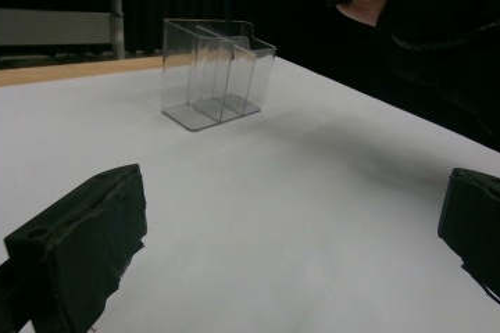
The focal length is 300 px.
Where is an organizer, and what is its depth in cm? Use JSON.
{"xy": [217, 60], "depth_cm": 30.4}
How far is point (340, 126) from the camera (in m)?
0.434
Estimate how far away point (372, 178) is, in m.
0.339
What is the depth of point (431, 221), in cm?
29.7
